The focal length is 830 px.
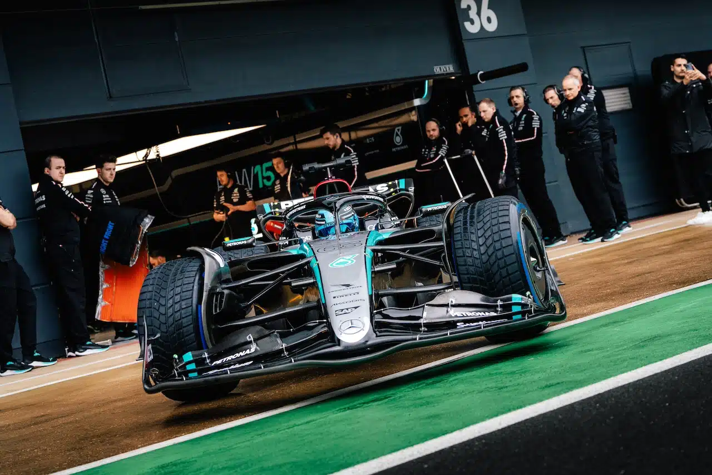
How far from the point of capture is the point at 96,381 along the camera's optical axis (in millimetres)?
6324

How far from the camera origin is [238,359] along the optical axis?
3.93m

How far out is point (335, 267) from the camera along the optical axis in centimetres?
423

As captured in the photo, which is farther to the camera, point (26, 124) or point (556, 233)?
point (556, 233)

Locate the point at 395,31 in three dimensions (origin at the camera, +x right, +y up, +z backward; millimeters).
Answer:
(554, 2905, -11688)

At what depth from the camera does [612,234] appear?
10258mm

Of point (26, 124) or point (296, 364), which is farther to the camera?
point (26, 124)

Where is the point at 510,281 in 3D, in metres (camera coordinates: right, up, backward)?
(0.80, -0.23, -4.26)

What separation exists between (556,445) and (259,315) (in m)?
2.20

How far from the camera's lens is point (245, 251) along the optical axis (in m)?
5.80

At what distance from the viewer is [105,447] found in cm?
375

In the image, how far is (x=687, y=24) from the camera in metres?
15.3

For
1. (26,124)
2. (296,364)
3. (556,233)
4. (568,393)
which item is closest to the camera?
(568,393)

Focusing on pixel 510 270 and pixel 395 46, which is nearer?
pixel 510 270

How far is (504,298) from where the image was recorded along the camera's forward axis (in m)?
4.01

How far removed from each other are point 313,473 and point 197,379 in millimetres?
1279

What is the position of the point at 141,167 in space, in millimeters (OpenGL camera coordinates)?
(-3409, 1106, -13164)

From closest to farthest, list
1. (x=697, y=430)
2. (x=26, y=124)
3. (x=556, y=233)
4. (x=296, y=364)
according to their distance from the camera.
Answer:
(x=697, y=430) → (x=296, y=364) → (x=26, y=124) → (x=556, y=233)

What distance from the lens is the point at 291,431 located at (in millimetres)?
3359

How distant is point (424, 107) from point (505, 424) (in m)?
10.3

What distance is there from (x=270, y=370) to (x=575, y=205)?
34.0ft

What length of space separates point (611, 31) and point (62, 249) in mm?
10006

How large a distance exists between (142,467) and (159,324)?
1.19 m
